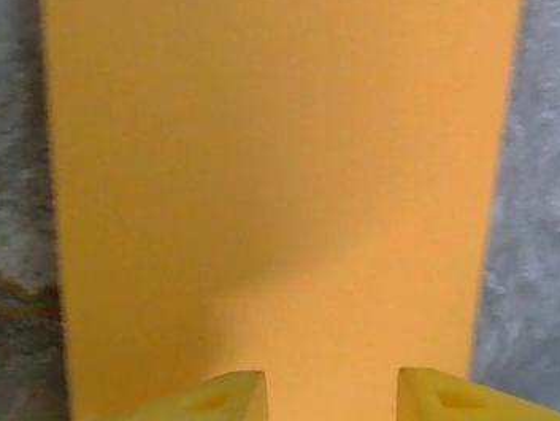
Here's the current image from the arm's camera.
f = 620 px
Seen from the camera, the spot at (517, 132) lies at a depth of 14.5 centimeters.
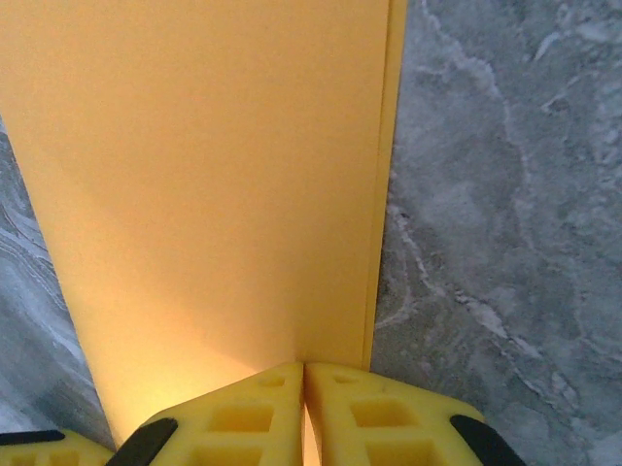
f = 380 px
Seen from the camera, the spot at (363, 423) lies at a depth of 7.2 centimeters.
